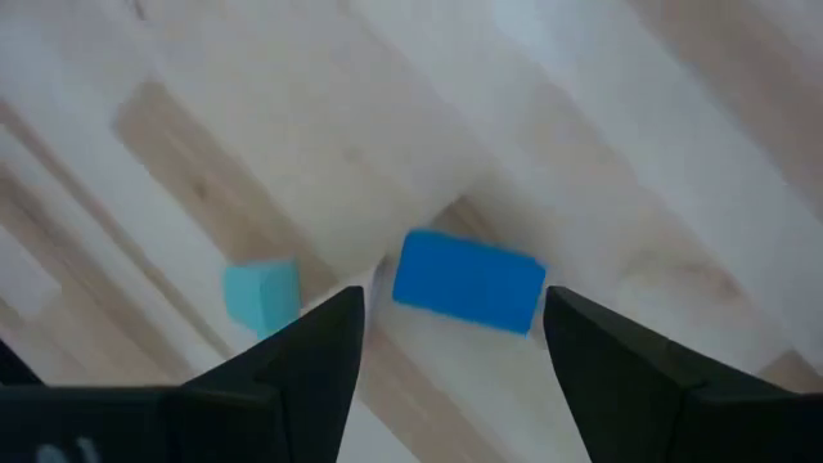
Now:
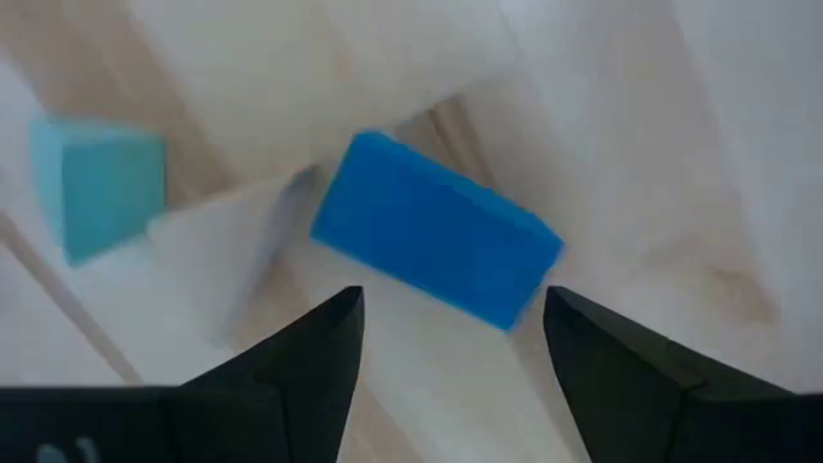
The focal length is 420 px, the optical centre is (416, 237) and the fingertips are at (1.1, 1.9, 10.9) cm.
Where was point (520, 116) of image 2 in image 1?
[507, 197]
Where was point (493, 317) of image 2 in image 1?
[512, 325]
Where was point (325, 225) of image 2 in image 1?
[399, 290]
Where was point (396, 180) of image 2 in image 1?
[435, 255]
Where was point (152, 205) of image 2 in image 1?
[294, 305]
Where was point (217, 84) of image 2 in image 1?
[321, 222]
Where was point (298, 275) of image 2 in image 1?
[390, 334]
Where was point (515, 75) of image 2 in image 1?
[495, 174]
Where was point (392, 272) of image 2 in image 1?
[445, 311]
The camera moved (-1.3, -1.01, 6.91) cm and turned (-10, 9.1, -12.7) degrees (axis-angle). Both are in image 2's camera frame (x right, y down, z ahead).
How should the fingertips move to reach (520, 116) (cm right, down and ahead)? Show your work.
In image 1: (507, 197)
Lens distortion: small
With the camera's turn undone = (507, 197) rotated by (10, -9.1, 12.7) degrees = (456, 137)
Shift in x = 456 - 520 = -64 px
Pixels from centre = 456 - 416 = 40 px
Depth = (focal length * move right - pixels from centre * move ahead) / shift = (420 * (-1.3) - 40 * 6.91) / (-64) = (-546 - 276.4) / (-64) = -822.4 / (-64) = 12.8 cm
Right of the camera = (x - centre x) * depth / focal length = (520 - 416) * 12.8 / 420 = 3.2 cm
Down from the camera = (y - centre y) * depth / focal length = (116 - 237) * 12.8 / 420 = -3.7 cm
From the fingertips = (right, down, depth) - fingertips = (3.2, -3.7, 12.8) - (1.1, 1.9, 10.9) = (2.1, -5.6, 1.9) cm
If I closed now, would that point be between the fingertips? no
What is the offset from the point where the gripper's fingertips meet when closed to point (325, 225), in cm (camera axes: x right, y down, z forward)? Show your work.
In image 1: (399, 290)
Lens distortion: small
With the camera's turn undone = (399, 290) rotated by (10, -9.1, 12.7) degrees = (329, 205)
Shift in y = 205 - 225 = -20 px
Pixels from centre = 205 - 237 = -32 px
Depth = (focal length * move down - pixels from centre * move ahead) / shift = (420 * (-1.01) - (-32) * 6.91) / (-20) = (-424.2 - (-221.12)) / (-20) = -203.08 / (-20) = 10.2 cm
Right of the camera = (x - centre x) * depth / focal length = (325 - 416) * 10.2 / 420 = -2.2 cm
Down from the camera = (y - centre y) * depth / focal length = (225 - 237) * 10.2 / 420 = -0.3 cm
From the fingertips = (right, down, depth) - fingertips = (-2.2, -0.3, 10.2) - (1.1, 1.9, 10.9) = (-3.3, -2.2, -0.7) cm
If I closed now, would that point be between the fingertips? no
